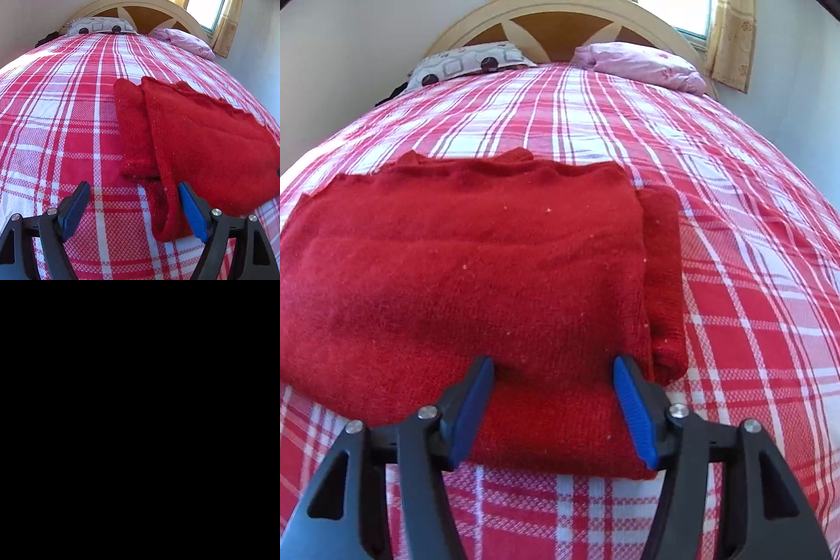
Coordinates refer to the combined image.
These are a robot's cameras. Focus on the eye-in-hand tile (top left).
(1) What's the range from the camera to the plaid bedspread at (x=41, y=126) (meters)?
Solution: 0.151 meters or so.
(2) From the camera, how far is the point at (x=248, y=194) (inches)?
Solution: Roughly 5.1 inches.
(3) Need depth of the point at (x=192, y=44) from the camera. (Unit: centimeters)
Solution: 99.0 centimeters from the camera.
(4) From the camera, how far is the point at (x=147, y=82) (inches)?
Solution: 8.9 inches.
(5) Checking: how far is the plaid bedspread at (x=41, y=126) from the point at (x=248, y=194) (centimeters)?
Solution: About 28.5 centimeters apart.
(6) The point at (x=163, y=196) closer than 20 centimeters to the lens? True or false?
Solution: true
